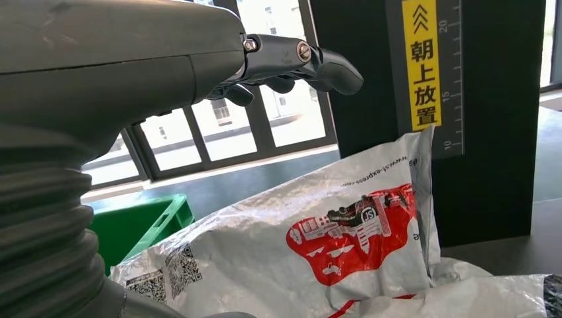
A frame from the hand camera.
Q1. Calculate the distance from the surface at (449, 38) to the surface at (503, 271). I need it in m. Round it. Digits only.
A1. 0.18

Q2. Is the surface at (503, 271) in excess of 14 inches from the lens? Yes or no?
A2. No.

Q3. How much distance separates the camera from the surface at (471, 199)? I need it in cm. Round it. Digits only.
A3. 24

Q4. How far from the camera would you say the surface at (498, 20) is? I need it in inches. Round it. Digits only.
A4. 7

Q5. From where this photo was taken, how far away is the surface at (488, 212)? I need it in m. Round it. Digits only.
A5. 0.24

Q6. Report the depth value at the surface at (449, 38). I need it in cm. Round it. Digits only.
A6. 19

